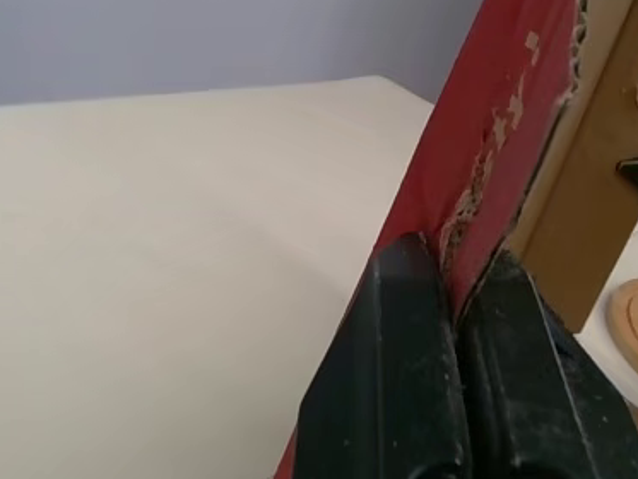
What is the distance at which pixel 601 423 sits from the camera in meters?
0.060

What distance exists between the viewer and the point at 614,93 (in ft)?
0.788

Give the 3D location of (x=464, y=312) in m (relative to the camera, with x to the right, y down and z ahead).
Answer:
(0.015, 0.007, 0.069)

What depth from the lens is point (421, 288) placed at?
0.231 feet

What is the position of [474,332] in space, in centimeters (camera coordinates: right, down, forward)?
(1.6, 0.9, 6.7)

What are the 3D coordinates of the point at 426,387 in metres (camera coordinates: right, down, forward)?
(0.010, 0.013, 0.061)

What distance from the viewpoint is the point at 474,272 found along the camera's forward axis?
70 millimetres

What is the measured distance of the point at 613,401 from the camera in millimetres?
62

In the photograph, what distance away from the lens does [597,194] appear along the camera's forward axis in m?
0.260

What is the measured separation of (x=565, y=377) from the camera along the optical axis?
6.3 centimetres

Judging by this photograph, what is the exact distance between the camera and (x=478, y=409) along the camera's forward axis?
62 mm

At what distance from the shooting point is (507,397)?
6.0 cm
